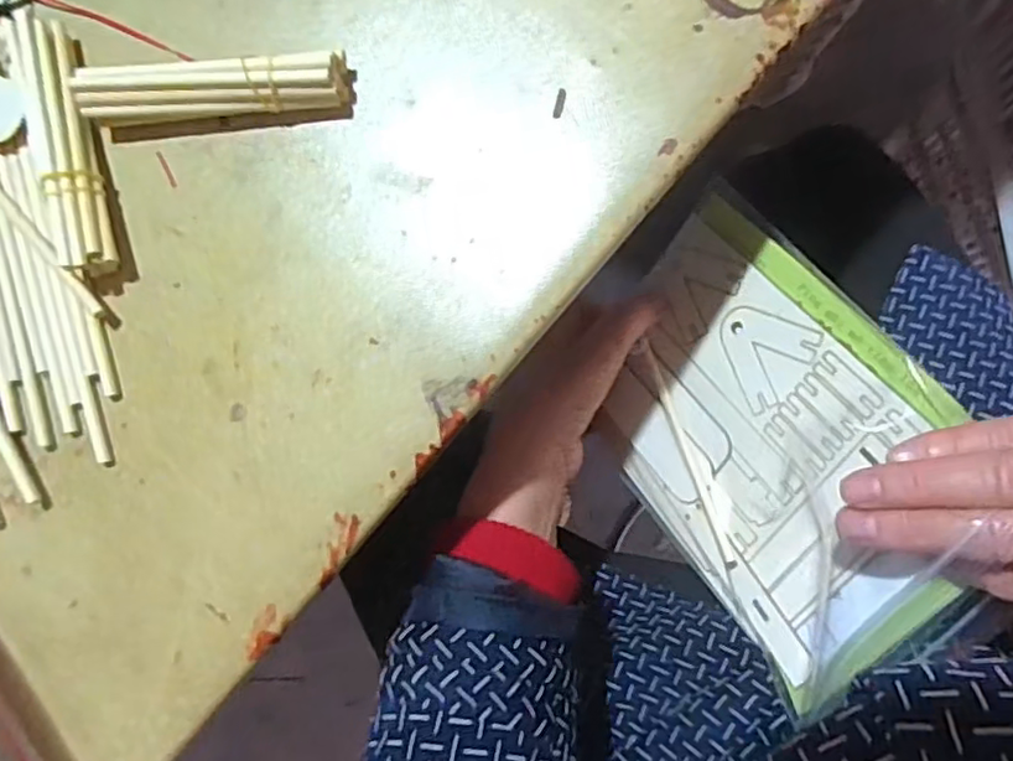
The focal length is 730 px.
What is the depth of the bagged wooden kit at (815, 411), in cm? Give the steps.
Endpoints: (662, 253), (942, 647)
Physical span ~ 22.7 cm
Span in pixels = sqrt((942 - 662)**2 + (647 - 253)**2) = 483 px
Distance = focal length * physical span / span in pixels = 730 * 22.7 / 483 = 34.3 cm
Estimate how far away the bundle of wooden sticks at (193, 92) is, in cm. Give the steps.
Endpoints: (73, 99), (350, 79)
Physical span ~ 10.5 cm
Span in pixels = sqrt((350 - 73)**2 + (99 - 79)**2) = 278 px
Distance = focal length * physical span / span in pixels = 730 * 10.5 / 278 = 27.6 cm
